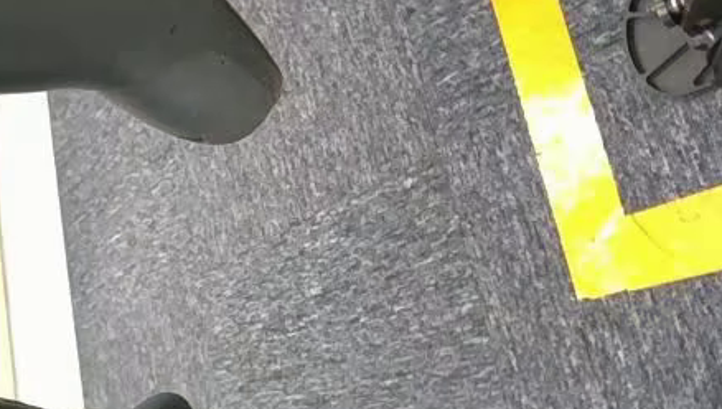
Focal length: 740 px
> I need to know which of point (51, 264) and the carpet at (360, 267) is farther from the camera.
That would be point (51, 264).
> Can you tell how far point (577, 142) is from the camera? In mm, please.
Somewhere near 657 mm.
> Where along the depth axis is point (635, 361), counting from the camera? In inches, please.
Its depth is about 24.5 in.
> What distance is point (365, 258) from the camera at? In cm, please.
The camera is 81.5 cm from point (365, 258).
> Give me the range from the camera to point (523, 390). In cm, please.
I'd say 68.8 cm.
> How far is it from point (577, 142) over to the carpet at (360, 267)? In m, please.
About 0.274 m apart.
